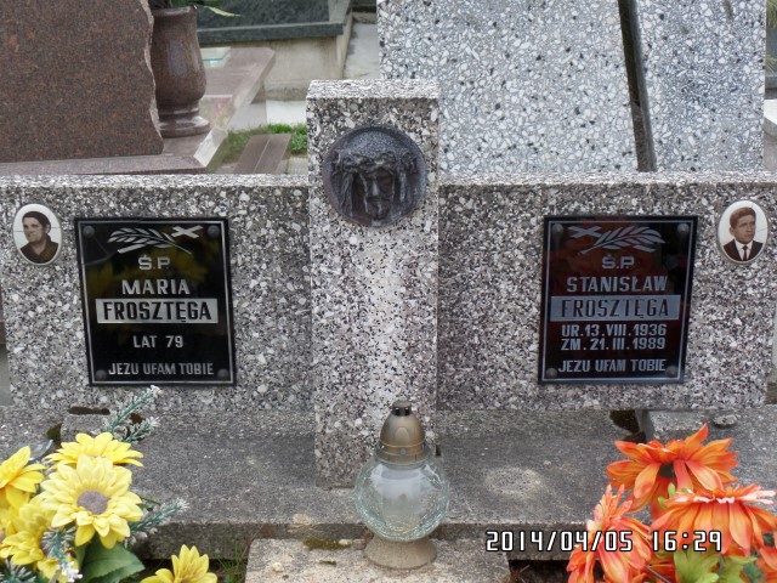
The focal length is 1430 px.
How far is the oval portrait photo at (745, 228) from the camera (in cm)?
231.5
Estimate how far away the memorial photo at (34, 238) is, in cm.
230.6
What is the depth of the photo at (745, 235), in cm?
231.5
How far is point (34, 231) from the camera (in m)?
2.301
